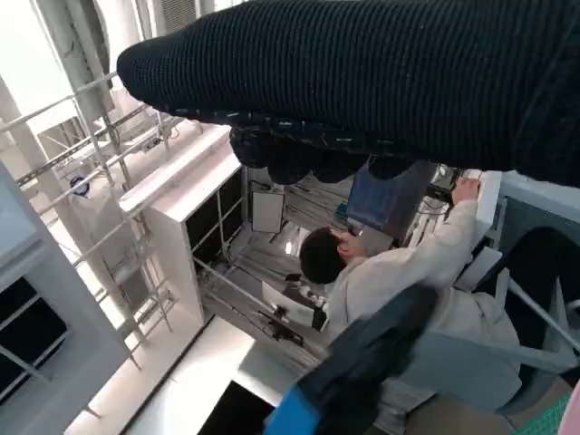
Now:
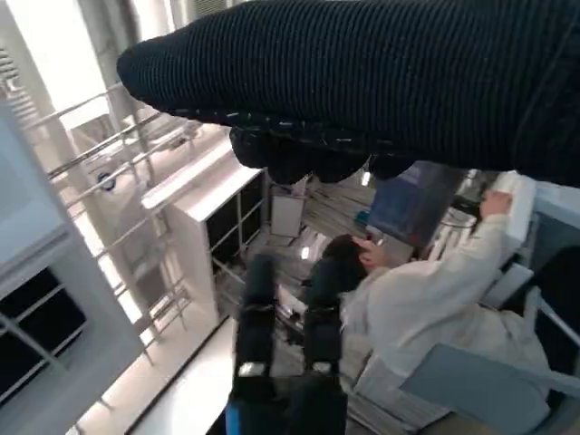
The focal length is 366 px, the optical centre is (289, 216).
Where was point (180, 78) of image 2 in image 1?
on the gripper
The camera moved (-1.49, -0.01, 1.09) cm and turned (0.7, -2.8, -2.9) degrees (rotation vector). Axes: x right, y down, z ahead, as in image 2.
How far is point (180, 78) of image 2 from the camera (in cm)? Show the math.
Same point in image 1: it moves with the camera, so can't triangulate
Estimated depth ≈ 8.0 cm
